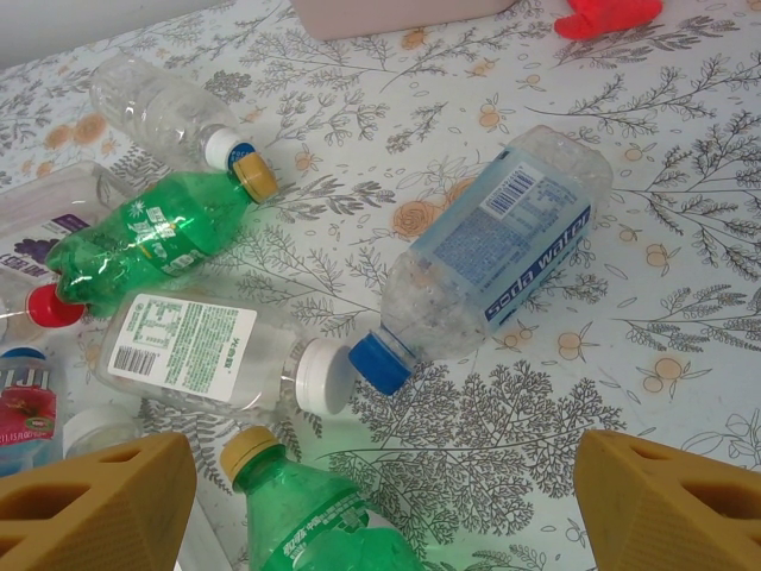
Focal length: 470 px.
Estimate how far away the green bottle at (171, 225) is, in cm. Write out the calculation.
Real size ~ 16.1 cm
Edges: (57, 292), (268, 169)
Apparent size = sqrt((268 - 57)**2 + (292 - 169)**2) = 244 px
Depth = focal length * real size / apparent size = 470 * 16.1 / 244 = 31.0 cm
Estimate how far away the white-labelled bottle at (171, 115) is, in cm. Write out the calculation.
Real size ~ 5.9 cm
Edges: (148, 150), (192, 85)
Apparent size = sqrt((192 - 148)**2 + (150 - 85)**2) = 78 px
Depth = focal length * real size / apparent size = 470 * 5.9 / 78 = 35.6 cm
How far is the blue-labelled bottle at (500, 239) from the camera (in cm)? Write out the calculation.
Real size ~ 15.9 cm
Edges: (366, 377), (589, 149)
Apparent size = sqrt((589 - 366)**2 + (377 - 149)**2) = 319 px
Depth = focal length * real size / apparent size = 470 * 15.9 / 319 = 23.4 cm
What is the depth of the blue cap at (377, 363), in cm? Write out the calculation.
Real size ~ 3.0 cm
Edges: (357, 343), (399, 385)
Apparent size = sqrt((399 - 357)**2 + (385 - 343)**2) = 59 px
Depth = focal length * real size / apparent size = 470 * 3.0 / 59 = 23.9 cm
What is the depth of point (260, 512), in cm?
21.5
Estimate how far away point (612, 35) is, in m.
0.32
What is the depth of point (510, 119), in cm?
31.4
